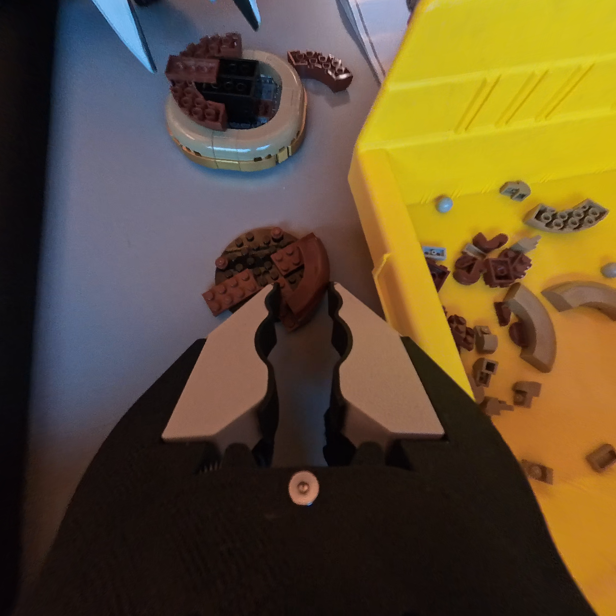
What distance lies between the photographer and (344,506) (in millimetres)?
47

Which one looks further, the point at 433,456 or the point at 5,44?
the point at 5,44

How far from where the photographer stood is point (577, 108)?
0.136 metres

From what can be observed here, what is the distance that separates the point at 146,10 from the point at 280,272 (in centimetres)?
27.3

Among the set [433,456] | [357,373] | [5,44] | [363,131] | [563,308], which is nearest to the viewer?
[433,456]

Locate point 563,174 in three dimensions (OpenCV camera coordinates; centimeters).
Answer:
(18.5, -9.6, 18.7)

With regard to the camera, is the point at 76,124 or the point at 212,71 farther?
the point at 76,124

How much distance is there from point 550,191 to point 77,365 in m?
0.333

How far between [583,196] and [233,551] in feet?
0.932

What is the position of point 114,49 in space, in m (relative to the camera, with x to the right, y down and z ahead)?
(-0.159, -0.211, 0.212)

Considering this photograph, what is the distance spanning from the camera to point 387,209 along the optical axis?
0.125 meters

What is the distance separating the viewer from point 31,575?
0.124 meters

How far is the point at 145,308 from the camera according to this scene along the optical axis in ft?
0.524

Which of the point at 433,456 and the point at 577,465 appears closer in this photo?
the point at 433,456

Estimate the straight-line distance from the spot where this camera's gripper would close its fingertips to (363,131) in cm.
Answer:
8.3

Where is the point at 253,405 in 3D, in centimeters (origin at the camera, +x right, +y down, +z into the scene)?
(-1.5, 2.6, 7.0)

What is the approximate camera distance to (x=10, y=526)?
125mm

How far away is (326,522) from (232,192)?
0.623 feet

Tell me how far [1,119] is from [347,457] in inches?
11.90

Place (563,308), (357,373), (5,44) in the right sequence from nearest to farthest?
1. (357,373)
2. (563,308)
3. (5,44)

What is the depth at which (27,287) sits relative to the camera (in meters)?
0.154

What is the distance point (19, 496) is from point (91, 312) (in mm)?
98

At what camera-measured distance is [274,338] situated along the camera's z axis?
0.110 metres

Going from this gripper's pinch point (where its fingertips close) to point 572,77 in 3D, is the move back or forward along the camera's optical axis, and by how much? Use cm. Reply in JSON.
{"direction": "back", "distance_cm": 3.3}

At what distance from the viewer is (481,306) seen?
0.541 feet

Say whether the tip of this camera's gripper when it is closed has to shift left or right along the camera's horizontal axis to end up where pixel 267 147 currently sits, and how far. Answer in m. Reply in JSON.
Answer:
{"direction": "left", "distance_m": 0.025}

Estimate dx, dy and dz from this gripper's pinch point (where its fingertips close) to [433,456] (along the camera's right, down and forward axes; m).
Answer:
(0.030, 0.047, -0.094)
